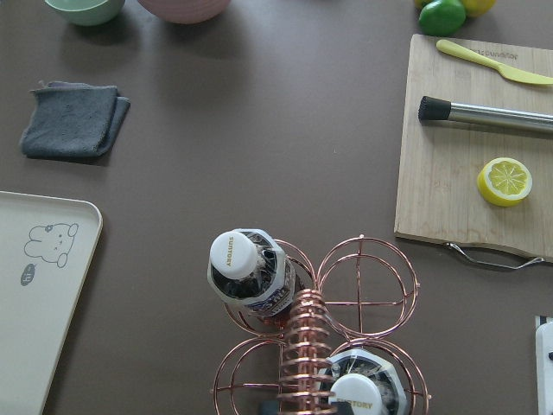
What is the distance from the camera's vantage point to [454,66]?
1.940ft

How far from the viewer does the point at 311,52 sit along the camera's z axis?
0.63 metres

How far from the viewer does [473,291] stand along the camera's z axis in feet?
1.56

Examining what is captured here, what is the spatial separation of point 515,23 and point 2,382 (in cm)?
86.8

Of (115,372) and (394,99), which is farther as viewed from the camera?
(394,99)

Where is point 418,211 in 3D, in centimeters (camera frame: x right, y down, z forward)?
(17.7, 0.2, 50.1)

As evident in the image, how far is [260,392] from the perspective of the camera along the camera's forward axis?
0.44 metres

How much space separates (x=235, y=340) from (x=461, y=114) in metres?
0.41

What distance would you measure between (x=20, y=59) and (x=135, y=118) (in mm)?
239

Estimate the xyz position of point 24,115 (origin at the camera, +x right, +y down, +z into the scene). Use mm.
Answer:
(-379, -142, 602)

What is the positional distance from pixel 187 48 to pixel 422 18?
36.8cm

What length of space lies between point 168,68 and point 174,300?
0.36m

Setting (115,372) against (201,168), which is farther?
(201,168)

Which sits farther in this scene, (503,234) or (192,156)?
(192,156)

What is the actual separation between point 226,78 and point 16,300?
41.5 centimetres

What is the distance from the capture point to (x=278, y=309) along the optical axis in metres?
0.35

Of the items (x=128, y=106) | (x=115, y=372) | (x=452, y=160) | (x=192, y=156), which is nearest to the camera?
(x=115, y=372)

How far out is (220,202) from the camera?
535 mm

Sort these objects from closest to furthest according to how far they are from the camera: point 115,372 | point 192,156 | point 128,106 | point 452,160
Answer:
point 115,372
point 452,160
point 192,156
point 128,106

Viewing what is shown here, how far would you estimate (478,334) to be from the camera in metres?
0.46

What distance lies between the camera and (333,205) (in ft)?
1.73

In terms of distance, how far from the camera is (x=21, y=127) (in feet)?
1.95

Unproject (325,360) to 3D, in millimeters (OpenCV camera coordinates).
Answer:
(36, 112, 301)
